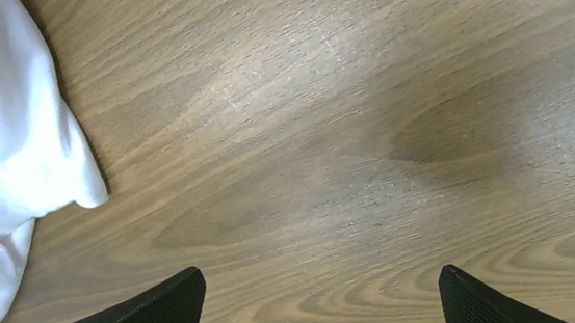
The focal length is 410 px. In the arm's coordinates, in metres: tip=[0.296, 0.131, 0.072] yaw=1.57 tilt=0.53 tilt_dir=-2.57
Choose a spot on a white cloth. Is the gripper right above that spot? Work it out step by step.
White cloth: pixel (49, 170)
Spot straight below the gripper: (359, 213)
Error right in the image ≈ -0.167 m
Error up in the image ≈ 0.015 m
Image right, in the arm's axes = (cos(yaw), sin(yaw)) = (cos(1.57), sin(1.57)) = (0.001, 1.000)
Image up, in the arm's axes = (-sin(yaw), cos(yaw)) = (-1.000, 0.001)
Move = error right × image right + error up × image up = -0.167 × (0.001, 1.000) + 0.015 × (-1.000, 0.001) = (-0.015, -0.167) m
New position = tip + move = (0.296, 0.131) + (-0.015, -0.167) = (0.281, -0.036) m
Distance to move = √((-0.015)² + (-0.167)²) = 0.168 m
Lined up (within 0.02 m)? 0.168 ≥ 0.02, so no
